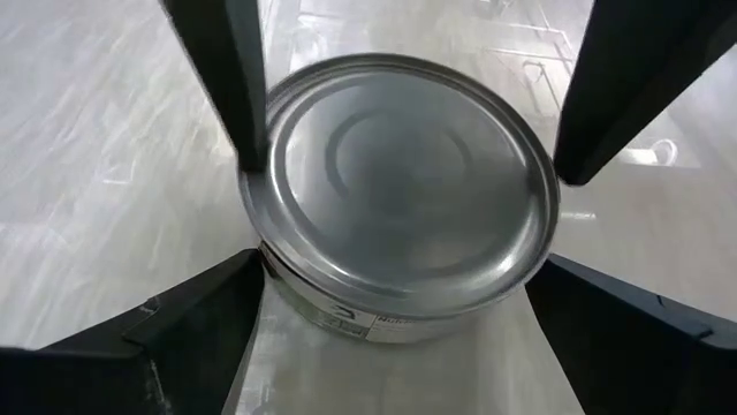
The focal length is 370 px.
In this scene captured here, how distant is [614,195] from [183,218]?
0.170 m

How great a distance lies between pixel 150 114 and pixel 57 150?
1.30 inches

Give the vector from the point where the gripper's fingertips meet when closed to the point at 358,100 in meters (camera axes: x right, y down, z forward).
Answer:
(-0.013, -0.050, 0.002)

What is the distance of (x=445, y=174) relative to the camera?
0.101m

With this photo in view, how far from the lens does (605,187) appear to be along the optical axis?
161 mm

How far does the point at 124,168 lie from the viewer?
13.1 centimetres

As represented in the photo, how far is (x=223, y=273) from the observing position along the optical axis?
87 mm

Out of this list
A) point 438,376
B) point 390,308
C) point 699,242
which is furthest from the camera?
point 699,242

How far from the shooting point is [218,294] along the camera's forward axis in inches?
3.11

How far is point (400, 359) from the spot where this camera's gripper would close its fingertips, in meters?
0.026

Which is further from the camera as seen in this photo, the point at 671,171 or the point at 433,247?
the point at 671,171

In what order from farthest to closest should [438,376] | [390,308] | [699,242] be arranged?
[699,242], [438,376], [390,308]

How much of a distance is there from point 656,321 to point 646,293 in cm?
1.4

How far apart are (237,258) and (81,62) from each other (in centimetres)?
12.9

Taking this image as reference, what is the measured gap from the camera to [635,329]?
6.9 cm

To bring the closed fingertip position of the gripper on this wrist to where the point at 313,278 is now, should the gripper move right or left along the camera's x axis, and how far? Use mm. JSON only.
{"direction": "left", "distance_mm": 22}

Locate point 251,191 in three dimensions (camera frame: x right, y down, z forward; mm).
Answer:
(-29, -4, 92)

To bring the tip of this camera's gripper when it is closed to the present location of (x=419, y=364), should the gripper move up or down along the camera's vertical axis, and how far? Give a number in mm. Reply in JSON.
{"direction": "down", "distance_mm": 27}

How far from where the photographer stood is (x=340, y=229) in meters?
0.091

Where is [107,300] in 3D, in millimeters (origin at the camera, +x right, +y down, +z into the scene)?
(-75, 26, 107)

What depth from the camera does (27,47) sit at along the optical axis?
0.156 metres

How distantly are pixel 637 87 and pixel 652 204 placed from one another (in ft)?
0.339

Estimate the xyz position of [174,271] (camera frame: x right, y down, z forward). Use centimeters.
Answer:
(-5.9, 1.9, 11.4)

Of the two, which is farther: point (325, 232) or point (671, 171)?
point (671, 171)

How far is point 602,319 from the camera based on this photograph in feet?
0.252

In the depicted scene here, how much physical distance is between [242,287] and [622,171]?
16.8cm

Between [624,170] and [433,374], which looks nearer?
[433,374]
